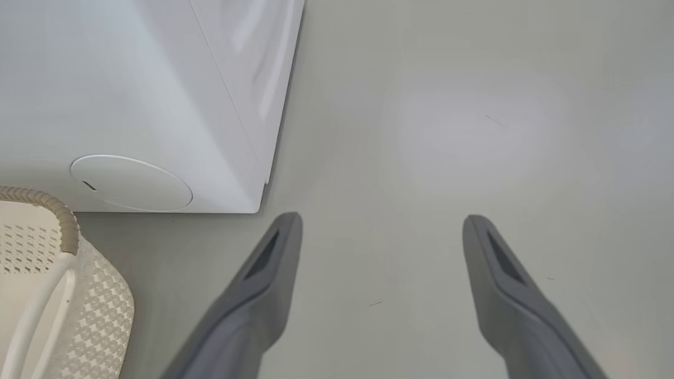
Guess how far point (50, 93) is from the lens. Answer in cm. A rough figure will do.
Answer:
29
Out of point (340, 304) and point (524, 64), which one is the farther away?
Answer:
point (524, 64)
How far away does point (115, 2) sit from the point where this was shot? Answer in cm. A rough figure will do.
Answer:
22
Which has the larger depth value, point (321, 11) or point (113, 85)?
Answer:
point (321, 11)
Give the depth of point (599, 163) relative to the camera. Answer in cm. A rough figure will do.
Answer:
42
